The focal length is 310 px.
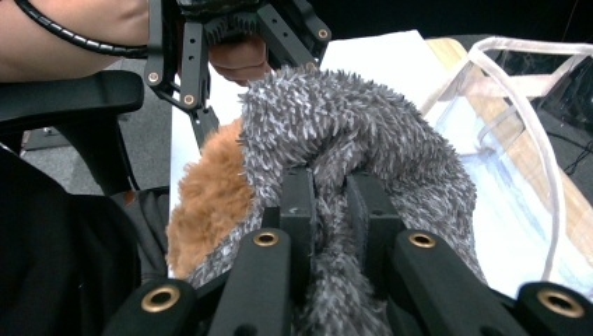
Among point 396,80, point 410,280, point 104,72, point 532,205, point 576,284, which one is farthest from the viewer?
point 396,80

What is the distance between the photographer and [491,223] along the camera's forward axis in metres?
0.401

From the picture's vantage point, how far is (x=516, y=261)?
37.2 cm

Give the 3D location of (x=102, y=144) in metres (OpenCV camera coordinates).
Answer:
(-0.353, -0.042, 0.550)

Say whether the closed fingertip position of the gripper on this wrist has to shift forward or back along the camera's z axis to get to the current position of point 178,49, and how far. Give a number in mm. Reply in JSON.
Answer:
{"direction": "forward", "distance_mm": 72}

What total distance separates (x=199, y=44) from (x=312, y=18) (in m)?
0.070

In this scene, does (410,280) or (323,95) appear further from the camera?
(323,95)

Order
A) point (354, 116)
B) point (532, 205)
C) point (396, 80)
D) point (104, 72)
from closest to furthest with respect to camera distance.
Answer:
1. point (354, 116)
2. point (532, 205)
3. point (104, 72)
4. point (396, 80)

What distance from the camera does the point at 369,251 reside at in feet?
0.255

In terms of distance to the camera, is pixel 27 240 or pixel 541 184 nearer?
pixel 27 240

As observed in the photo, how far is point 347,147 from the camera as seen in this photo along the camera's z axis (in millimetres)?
96

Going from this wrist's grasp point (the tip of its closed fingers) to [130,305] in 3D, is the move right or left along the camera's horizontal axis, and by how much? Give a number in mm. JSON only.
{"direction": "left", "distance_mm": 39}

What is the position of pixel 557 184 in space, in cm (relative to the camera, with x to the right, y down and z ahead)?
(18.2, 1.1, 21.1)

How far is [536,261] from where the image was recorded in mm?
373

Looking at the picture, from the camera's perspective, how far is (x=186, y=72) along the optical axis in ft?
0.563

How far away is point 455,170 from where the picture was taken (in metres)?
0.118

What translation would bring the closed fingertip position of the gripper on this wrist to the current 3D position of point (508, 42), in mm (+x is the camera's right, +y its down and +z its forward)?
(219, -141, 212)

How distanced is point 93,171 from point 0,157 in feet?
0.741

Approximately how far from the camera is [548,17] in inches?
56.36

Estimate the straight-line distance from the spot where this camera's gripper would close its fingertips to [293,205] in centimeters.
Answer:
3.4

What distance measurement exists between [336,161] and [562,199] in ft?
0.664

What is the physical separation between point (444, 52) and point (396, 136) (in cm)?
64.7

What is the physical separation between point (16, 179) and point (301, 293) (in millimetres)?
474

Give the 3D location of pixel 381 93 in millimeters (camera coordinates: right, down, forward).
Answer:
(34, -30, 123)

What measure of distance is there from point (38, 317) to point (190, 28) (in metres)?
0.363

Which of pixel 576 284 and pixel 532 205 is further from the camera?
pixel 532 205

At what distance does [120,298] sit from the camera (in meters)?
0.398
